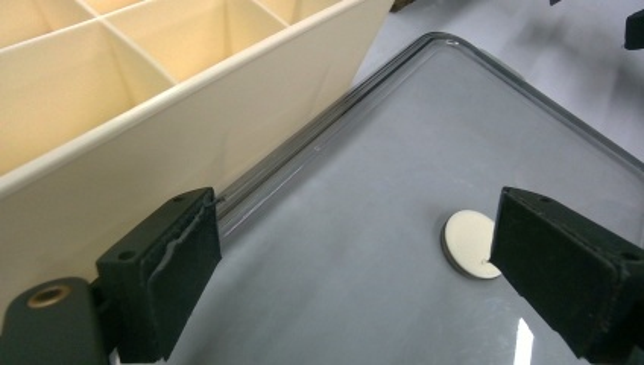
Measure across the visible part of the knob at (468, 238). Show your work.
Real size ≈ 3.4 cm
Endpoints: (465, 210), (473, 276)
Size in the image = √((473 − 465)² + (276 − 210)²) = 66 px
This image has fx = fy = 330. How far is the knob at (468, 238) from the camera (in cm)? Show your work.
Depth = focal length × real size / size in the image = 330 × 3.4 / 66 = 17.0 cm
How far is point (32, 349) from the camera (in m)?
0.047
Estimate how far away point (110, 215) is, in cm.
9.0
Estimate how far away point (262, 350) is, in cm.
12.3
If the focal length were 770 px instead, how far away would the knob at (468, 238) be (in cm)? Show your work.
Depth = focal length × real size / size in the image = 770 × 3.4 / 66 = 39.7 cm
